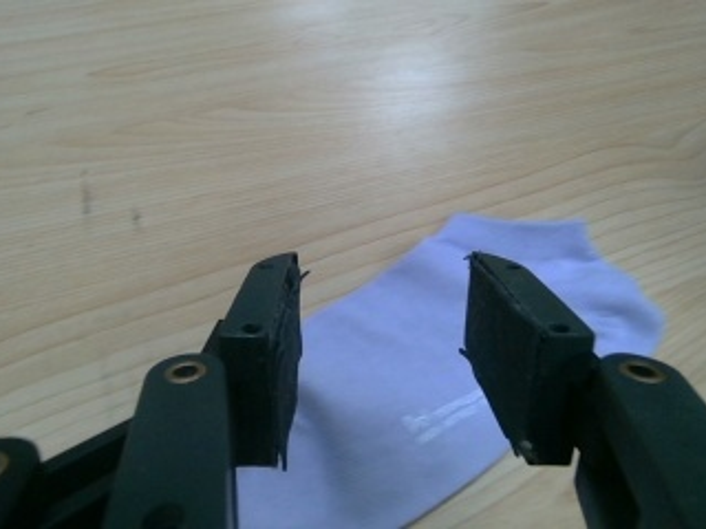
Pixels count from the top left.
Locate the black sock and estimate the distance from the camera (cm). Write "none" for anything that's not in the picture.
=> none
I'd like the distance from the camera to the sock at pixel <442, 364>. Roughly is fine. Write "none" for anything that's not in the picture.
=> 18 cm
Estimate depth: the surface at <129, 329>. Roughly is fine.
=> 18 cm
